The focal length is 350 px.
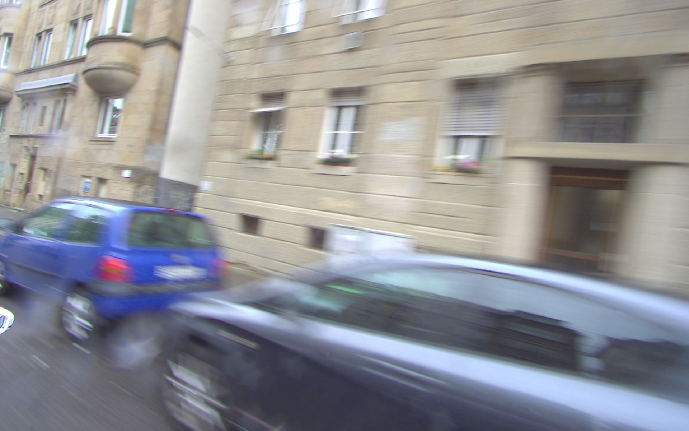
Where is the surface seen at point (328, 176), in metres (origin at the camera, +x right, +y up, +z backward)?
(-0.38, 0.99, -7.60)

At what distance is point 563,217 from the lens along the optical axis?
18.4 ft

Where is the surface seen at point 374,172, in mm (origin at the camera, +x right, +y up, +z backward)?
(561, 994, -6989)

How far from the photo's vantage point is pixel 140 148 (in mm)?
11641

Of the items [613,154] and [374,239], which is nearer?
[613,154]

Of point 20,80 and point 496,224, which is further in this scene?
point 20,80

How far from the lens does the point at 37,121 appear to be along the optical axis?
16.4 meters

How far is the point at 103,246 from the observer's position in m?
3.51

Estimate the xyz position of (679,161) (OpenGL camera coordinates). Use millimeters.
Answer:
(4277, 782, -4547)

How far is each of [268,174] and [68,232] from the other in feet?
16.0

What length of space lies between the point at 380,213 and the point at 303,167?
7.36 feet

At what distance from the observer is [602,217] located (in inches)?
209

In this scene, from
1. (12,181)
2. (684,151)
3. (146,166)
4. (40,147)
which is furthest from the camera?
(12,181)

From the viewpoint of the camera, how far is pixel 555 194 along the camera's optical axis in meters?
5.68

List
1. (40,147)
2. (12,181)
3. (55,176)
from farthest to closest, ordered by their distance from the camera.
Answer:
1. (12,181)
2. (40,147)
3. (55,176)

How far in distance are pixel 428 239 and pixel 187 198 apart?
384 inches

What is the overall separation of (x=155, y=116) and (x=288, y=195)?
21.5 ft

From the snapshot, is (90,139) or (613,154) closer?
(613,154)

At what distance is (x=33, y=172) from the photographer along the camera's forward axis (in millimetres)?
16250

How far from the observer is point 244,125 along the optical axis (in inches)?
360

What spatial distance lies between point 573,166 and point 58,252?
692 cm

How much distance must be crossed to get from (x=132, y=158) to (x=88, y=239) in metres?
8.82

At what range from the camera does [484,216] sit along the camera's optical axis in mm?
5902
